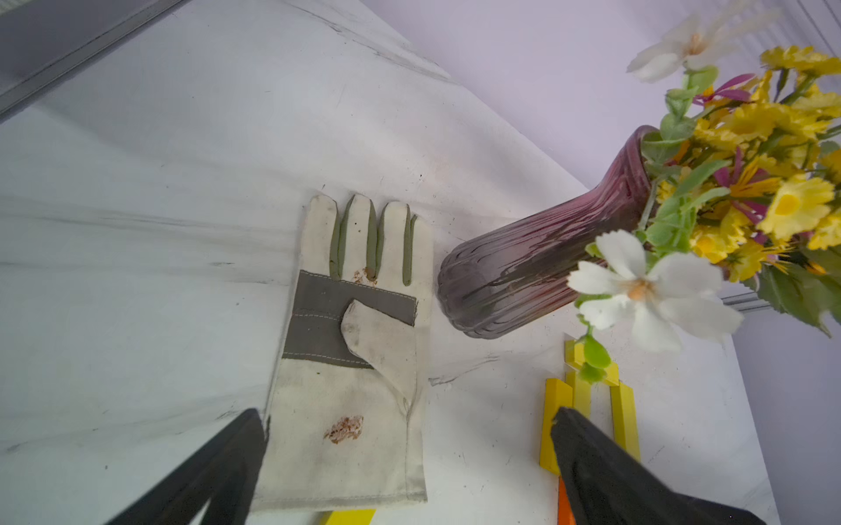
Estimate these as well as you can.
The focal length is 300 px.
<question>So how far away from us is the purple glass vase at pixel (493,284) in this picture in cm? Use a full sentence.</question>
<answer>In camera coordinates, the purple glass vase at pixel (493,284) has a depth of 27.4 cm.</answer>
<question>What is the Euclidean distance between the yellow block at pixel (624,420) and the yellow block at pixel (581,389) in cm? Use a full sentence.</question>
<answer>The actual distance between the yellow block at pixel (624,420) and the yellow block at pixel (581,389) is close to 8.4 cm.</answer>
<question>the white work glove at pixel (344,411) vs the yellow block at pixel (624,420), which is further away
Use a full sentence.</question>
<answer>Seen from the camera, of the white work glove at pixel (344,411) and the yellow block at pixel (624,420) the further one is the yellow block.</answer>
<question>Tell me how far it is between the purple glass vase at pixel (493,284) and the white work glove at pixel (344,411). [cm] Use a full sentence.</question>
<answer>The real-world distance between the purple glass vase at pixel (493,284) and the white work glove at pixel (344,411) is approximately 16.7 cm.</answer>
